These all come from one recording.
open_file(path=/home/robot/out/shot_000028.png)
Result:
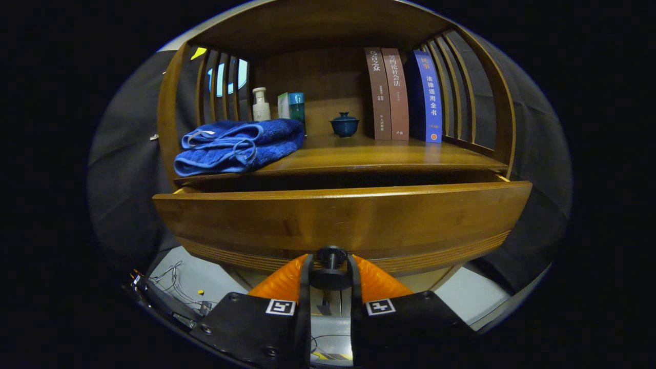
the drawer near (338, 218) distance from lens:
5.0 inches
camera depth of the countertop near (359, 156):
7.8 inches
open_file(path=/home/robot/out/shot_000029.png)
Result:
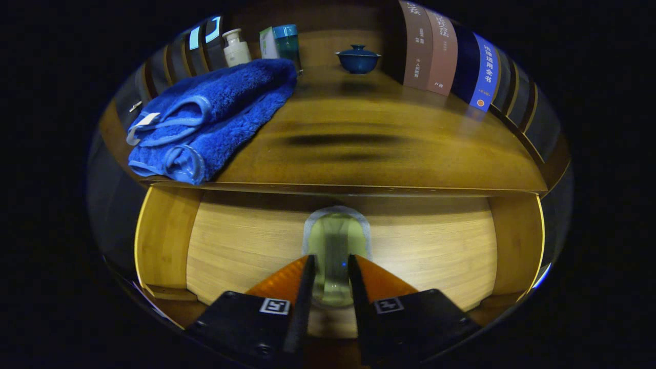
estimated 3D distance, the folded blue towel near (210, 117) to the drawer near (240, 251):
7.1 inches
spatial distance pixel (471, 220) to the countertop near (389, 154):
7.8 inches
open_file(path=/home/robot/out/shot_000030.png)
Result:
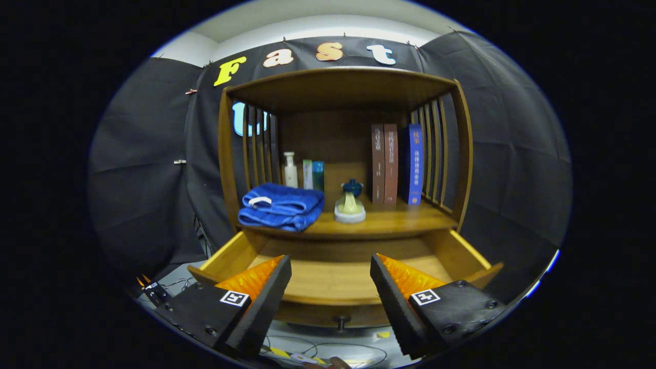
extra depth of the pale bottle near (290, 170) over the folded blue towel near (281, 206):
7.3 inches
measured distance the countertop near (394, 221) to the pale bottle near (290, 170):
14.7 inches
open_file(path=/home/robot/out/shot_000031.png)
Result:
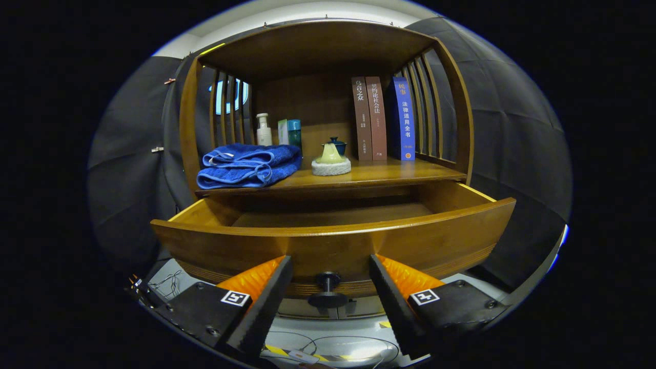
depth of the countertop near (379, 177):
10.3 inches
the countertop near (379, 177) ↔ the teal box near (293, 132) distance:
11.9 inches
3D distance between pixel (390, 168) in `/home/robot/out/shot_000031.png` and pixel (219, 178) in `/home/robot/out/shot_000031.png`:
12.7 inches
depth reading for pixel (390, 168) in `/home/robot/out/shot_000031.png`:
12.5 inches
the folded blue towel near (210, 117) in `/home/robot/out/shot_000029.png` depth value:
3.0 inches
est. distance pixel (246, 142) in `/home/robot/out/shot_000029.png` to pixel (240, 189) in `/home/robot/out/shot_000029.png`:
1.8 inches
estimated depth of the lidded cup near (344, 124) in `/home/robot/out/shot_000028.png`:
13.8 inches
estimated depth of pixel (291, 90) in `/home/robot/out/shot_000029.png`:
6.2 inches
